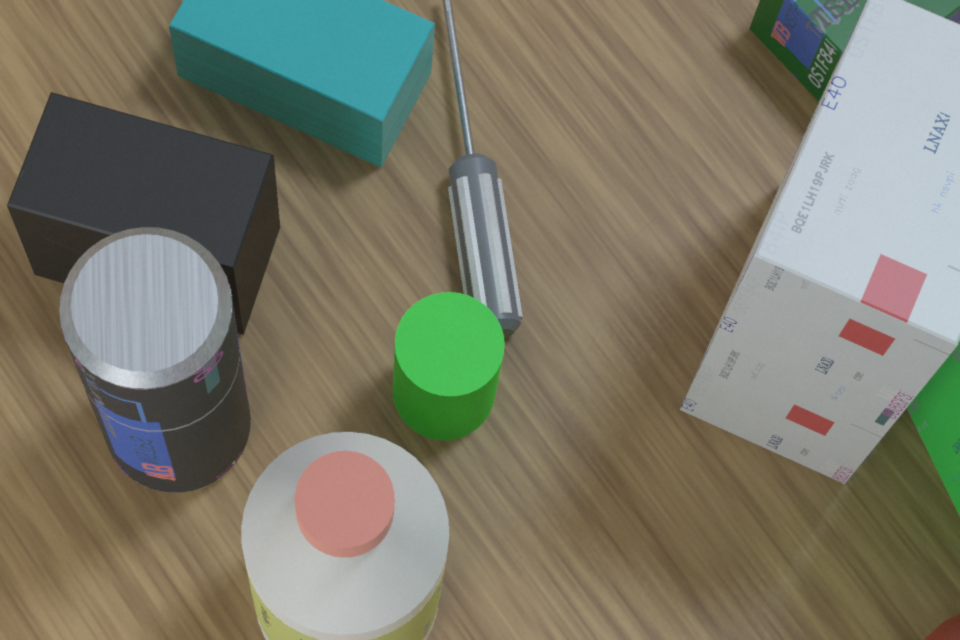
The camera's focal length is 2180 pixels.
[INFO] measured distance the can near [159, 357] to the bottle near [345, 542]: 8.2 centimetres
[INFO] the box near [850, 257] → the spot at [892, 434] length: 17.0 centimetres
[INFO] the can near [159, 357] camera distance: 66.6 centimetres
[INFO] which nearer the spot at [892, 434] vs the box near [850, 257]: The box near [850, 257]
[INFO] depth of the bottle near [345, 542]: 64.8 centimetres
